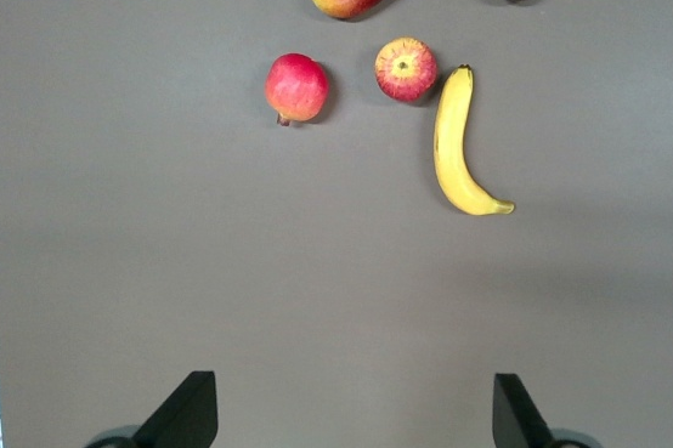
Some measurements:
Operator: Report the horizontal and vertical correction that brings the gripper in line with the banana. Measure in millimetres. Digits only. Positive means right and up.
Robot: (94, 114)
Operator: Project the fingertip-to-banana vector onto the approach axis: how long is it? Measure in millimetres. Digits only.
Robot: 419
